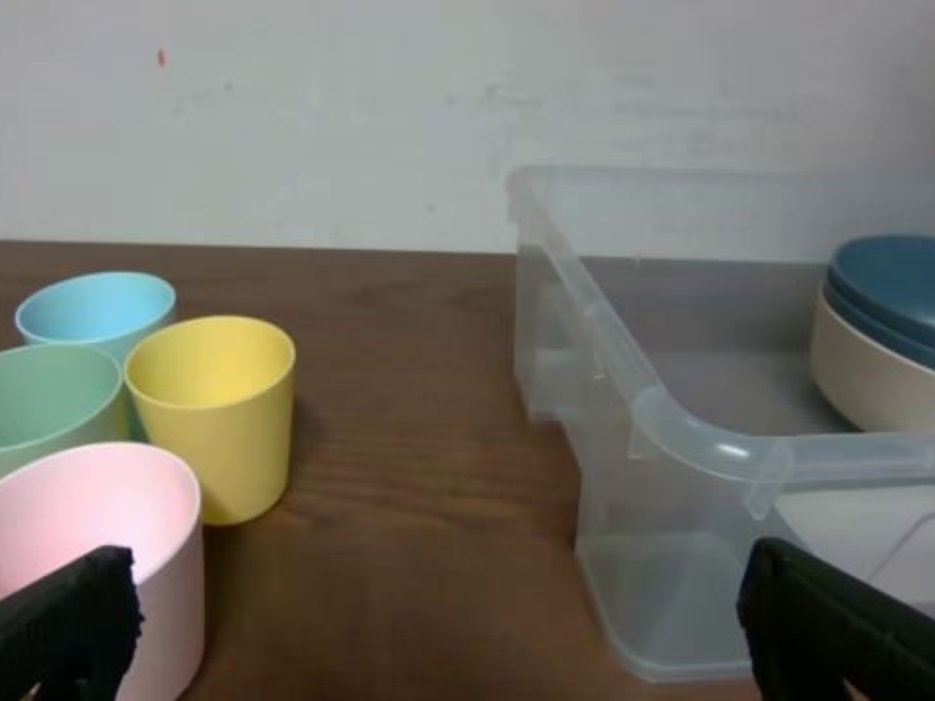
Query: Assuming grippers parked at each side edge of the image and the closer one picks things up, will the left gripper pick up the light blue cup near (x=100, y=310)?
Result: yes
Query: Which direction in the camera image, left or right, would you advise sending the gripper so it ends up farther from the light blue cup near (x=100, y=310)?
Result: right
